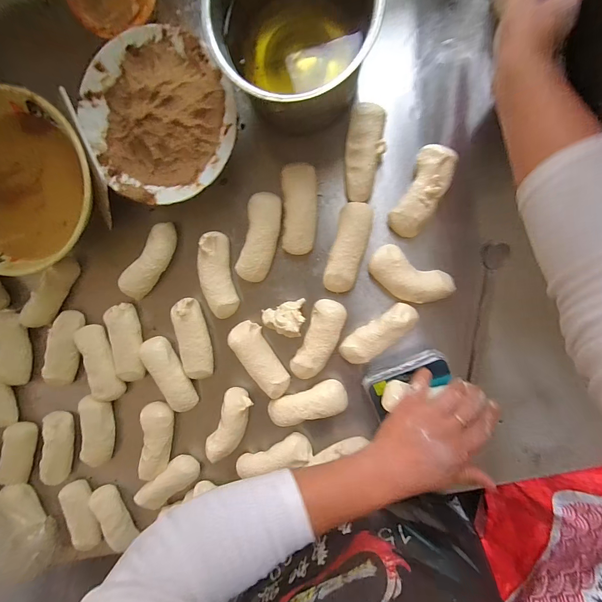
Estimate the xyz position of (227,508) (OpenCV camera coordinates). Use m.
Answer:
(-0.062, 0.174, 0.264)

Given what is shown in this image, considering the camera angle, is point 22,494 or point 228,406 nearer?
point 228,406

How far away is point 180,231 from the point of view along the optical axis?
0.446m

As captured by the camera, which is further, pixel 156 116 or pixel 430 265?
pixel 430 265

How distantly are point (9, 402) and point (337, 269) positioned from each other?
54.6cm

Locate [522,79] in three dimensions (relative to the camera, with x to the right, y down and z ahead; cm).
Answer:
(19.8, -19.8, 28.1)

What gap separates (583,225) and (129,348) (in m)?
0.500

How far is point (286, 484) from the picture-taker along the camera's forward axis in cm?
28.5

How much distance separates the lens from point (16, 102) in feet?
1.201

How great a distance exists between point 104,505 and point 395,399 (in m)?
0.461

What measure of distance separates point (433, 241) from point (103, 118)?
526 millimetres

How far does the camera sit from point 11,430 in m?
0.476

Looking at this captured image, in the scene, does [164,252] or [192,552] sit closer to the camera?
[192,552]

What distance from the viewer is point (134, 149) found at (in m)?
0.385

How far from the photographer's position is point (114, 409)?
475mm

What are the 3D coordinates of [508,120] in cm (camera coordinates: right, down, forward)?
(19.8, -17.2, 30.0)

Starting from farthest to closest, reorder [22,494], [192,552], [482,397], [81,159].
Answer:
[22,494]
[81,159]
[482,397]
[192,552]

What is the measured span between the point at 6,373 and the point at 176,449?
0.898 feet

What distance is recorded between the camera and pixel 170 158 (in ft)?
1.235

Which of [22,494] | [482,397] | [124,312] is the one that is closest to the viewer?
[482,397]

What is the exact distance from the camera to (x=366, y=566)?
227 mm

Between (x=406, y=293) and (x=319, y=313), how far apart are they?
110 mm

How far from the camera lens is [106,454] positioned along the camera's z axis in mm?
477
